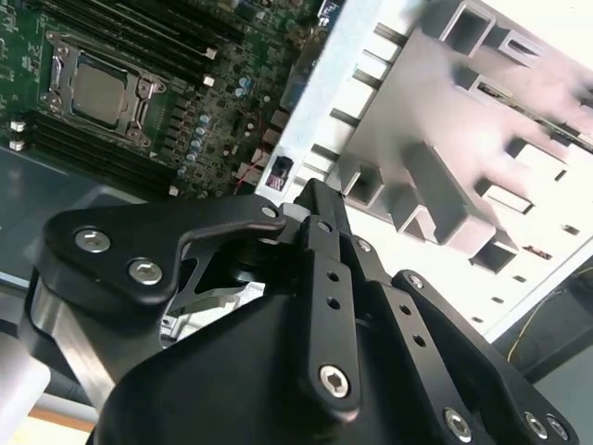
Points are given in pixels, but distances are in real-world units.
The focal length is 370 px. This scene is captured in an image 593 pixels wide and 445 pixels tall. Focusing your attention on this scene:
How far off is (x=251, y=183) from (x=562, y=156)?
0.301 metres

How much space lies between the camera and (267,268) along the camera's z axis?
0.380 feet

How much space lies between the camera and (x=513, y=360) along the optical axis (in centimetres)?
171.8

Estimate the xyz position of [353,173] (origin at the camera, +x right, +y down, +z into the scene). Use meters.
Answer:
(0.053, -0.042, 0.336)

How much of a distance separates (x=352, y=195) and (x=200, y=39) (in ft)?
0.614

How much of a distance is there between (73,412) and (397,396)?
3.261ft

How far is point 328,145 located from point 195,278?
0.285 meters

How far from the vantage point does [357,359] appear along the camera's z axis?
7.2 cm

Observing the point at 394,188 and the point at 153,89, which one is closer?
the point at 153,89

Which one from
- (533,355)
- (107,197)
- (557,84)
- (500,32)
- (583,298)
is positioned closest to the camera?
(500,32)

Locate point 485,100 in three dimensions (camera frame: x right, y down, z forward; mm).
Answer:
(160, -101, 308)

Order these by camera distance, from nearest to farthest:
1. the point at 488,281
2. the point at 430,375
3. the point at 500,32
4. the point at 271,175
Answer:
1. the point at 430,375
2. the point at 271,175
3. the point at 500,32
4. the point at 488,281

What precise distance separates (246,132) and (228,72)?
0.052 m

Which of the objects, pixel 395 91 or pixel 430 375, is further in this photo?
pixel 395 91

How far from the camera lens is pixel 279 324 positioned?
0.269ft

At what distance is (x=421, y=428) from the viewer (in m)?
0.065

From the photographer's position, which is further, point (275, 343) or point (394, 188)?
point (394, 188)

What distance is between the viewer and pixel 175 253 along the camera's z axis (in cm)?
8.3

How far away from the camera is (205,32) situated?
11.67 inches

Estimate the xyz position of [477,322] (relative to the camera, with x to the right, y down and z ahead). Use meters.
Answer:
(0.244, 0.137, 0.488)

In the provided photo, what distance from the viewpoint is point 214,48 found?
11.48 inches

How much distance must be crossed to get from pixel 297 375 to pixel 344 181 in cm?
29.9

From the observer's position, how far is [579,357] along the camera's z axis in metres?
1.621
